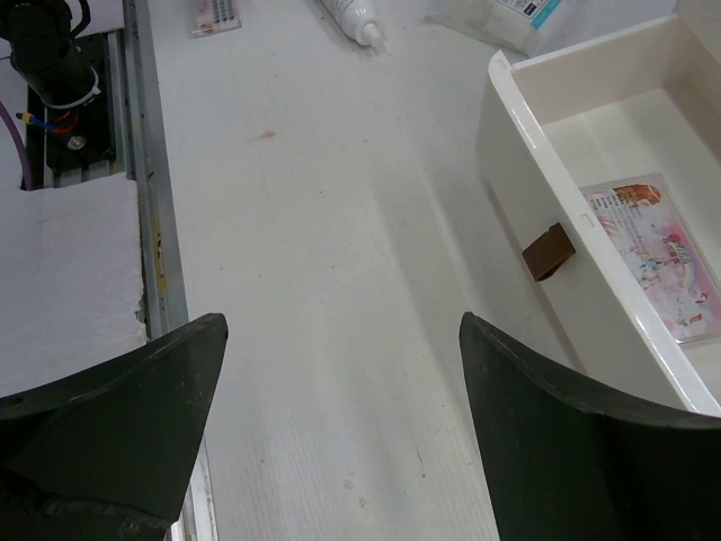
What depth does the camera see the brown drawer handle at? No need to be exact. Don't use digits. two hundred fifty-three millimetres
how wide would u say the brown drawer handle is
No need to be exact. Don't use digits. twenty-one millimetres
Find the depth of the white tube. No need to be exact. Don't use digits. four hundred seventy-nine millimetres
